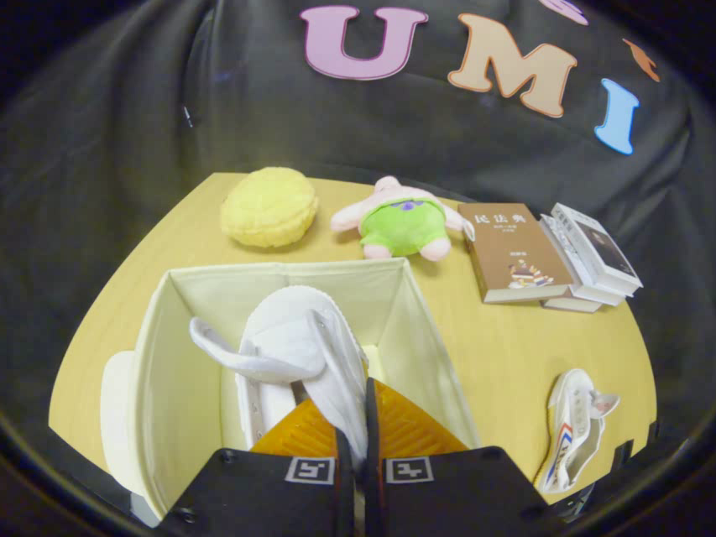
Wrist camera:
For this image, determine the depth of the brown book at (511, 252). Answer in inches. A rough figure will do. Number only.
18
Which one is farther, camera-wise: the spot at (175, 238) or the spot at (556, 355)?
spot at (175, 238)
Is the spot at (154, 361) less than 4 in from the camera? Yes or no?
No.
